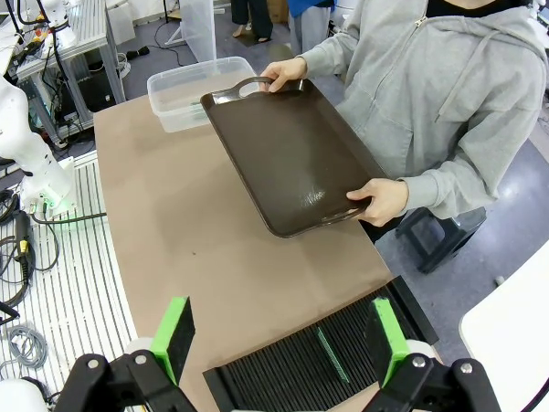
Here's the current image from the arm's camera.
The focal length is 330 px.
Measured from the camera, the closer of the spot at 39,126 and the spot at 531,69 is the spot at 531,69.
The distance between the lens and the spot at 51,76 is 71.5in.
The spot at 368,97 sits 27.1in from the camera.
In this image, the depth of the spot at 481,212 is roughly 56.5in.
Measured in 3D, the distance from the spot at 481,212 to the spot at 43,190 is 74.1in.
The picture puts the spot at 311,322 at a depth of 26.6in.
